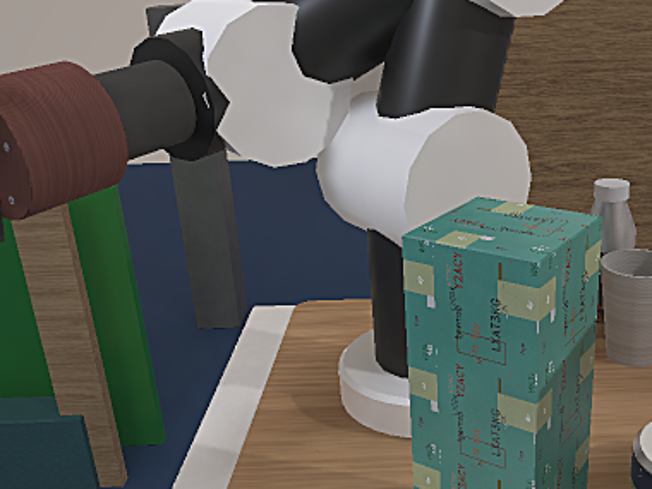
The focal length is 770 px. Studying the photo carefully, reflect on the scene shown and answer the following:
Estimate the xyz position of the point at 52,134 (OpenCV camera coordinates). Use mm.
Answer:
(-142, -58, 441)

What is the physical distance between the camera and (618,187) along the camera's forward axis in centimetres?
63.4

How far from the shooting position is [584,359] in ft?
1.266

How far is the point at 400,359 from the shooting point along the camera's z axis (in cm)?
57.1

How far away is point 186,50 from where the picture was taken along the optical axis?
0.511 meters

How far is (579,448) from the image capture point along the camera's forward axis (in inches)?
15.91

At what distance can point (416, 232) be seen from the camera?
1.208 feet

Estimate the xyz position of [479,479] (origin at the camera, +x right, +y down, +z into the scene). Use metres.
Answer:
(0.079, 0.121, 0.383)

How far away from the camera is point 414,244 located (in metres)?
0.363

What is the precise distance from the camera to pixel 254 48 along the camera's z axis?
0.519m

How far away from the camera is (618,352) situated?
0.624 m
